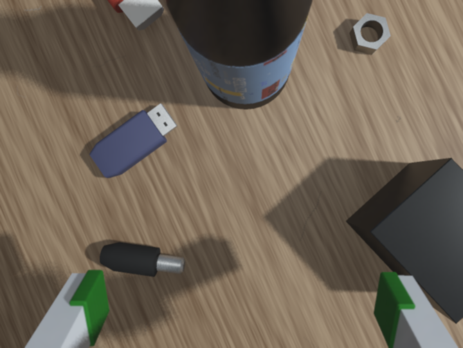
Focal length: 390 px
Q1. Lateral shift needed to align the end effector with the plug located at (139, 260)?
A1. 0.049 m left

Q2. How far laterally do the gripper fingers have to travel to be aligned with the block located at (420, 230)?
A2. 0.071 m right

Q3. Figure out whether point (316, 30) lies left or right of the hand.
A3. right

